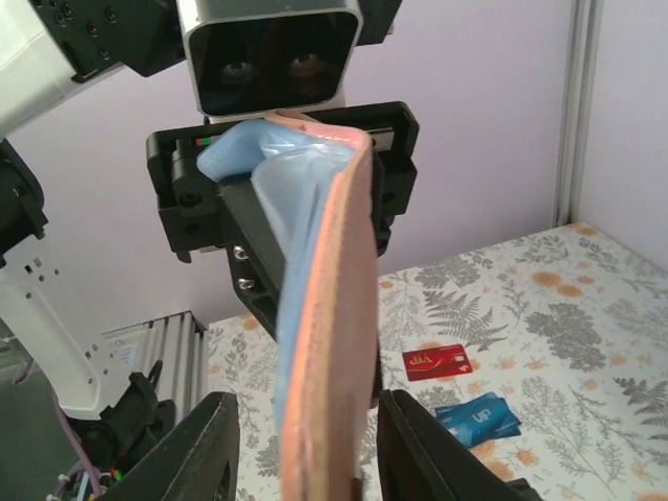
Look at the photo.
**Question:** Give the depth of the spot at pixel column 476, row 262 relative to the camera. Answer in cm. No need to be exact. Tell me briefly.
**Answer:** It's about 80 cm away.

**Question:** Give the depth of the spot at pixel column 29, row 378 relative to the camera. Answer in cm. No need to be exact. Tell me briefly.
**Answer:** It's about 73 cm away.

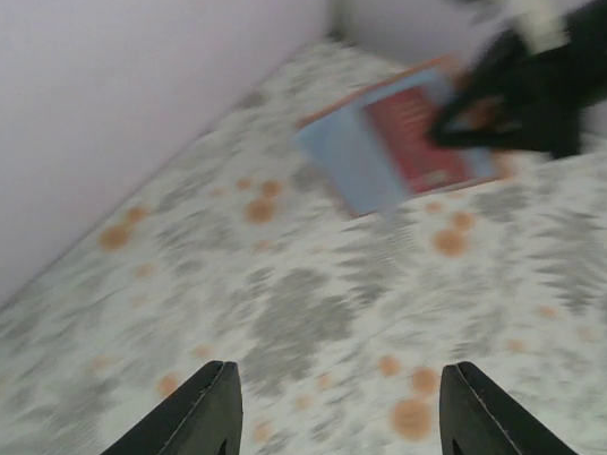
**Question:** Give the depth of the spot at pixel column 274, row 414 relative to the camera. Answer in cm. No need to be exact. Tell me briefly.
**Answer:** It's about 48 cm away.

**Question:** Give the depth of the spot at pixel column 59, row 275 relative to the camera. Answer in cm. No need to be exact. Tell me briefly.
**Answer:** It's about 59 cm away.

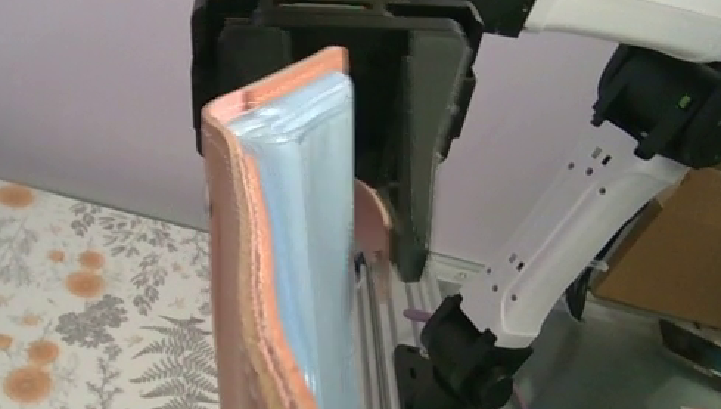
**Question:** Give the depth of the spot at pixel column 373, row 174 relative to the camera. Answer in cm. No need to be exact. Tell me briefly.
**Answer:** It's about 24 cm away.

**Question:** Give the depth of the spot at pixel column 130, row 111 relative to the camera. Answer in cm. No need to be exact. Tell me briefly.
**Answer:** It's about 79 cm away.

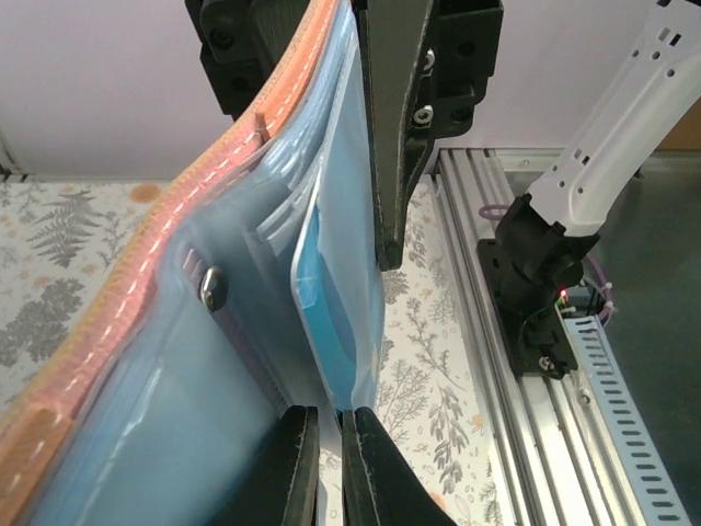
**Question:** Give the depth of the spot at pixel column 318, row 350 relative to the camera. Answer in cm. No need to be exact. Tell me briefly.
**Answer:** It's about 9 cm away.

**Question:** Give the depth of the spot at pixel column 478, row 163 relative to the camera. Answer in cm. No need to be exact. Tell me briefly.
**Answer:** It's about 78 cm away.

